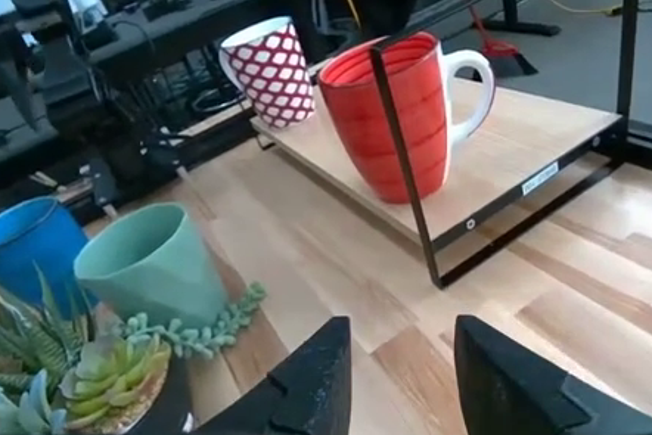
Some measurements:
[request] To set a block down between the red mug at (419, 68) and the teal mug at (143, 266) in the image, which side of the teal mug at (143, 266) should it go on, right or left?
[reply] right
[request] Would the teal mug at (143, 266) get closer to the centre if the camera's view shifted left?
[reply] yes
